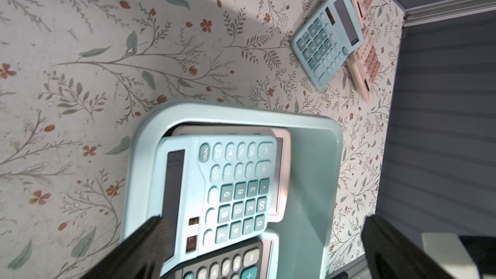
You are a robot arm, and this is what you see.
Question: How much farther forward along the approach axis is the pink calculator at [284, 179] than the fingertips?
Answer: Still 0.140 m.

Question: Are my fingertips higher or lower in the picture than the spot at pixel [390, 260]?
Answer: The fingertips are higher in the picture.

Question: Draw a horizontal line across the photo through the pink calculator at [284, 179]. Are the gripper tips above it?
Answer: No.

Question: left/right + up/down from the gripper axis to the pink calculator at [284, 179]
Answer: It's 0.028 m to the right and 0.112 m down in the gripper's frame.

